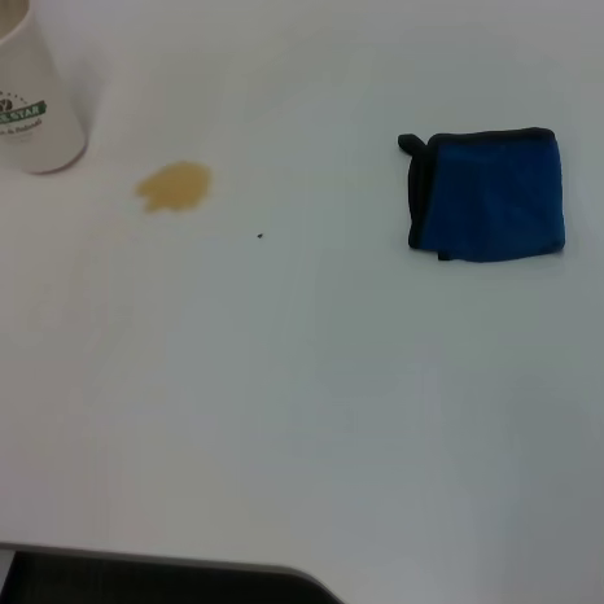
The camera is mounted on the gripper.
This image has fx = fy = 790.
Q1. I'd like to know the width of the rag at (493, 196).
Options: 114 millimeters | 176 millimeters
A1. 114 millimeters

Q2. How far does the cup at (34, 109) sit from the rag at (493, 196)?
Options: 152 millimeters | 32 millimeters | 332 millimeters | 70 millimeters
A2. 332 millimeters

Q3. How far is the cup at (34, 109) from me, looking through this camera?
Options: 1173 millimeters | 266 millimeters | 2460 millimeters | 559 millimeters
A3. 559 millimeters

